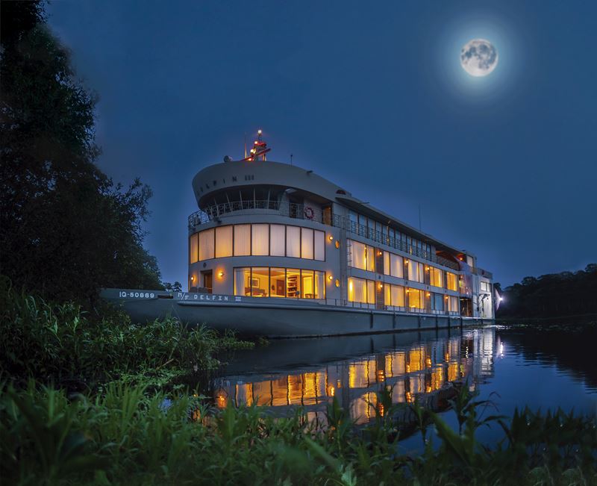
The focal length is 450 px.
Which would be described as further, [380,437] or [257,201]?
[257,201]

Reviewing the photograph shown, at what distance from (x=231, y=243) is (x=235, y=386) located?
1850 centimetres

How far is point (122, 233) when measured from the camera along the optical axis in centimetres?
1877

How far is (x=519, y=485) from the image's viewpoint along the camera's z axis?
3.25 metres

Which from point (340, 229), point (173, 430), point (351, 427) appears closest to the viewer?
point (173, 430)

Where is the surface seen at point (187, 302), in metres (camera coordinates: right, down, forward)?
(-4.70, 2.53, 18.95)

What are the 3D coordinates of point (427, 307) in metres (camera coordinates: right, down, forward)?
(12.77, 6.37, 44.28)

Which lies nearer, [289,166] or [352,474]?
[352,474]

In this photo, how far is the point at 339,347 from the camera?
60.8ft

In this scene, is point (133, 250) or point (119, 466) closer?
point (119, 466)

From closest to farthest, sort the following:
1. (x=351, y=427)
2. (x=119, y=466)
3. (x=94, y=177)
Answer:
1. (x=119, y=466)
2. (x=351, y=427)
3. (x=94, y=177)

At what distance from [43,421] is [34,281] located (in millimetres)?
8661

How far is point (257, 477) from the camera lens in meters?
2.93

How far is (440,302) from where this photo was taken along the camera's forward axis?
4809cm

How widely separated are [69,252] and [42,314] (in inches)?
80.6

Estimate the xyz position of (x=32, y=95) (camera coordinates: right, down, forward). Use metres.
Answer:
(-6.75, -3.75, 11.33)

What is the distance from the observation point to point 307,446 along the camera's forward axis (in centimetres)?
361

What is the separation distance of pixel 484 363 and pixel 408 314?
24.0 metres

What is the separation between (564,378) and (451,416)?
16.9 feet

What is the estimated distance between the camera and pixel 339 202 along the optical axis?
31484 millimetres

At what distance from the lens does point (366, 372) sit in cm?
1084

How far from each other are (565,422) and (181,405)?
343 cm

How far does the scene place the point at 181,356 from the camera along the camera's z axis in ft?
34.3
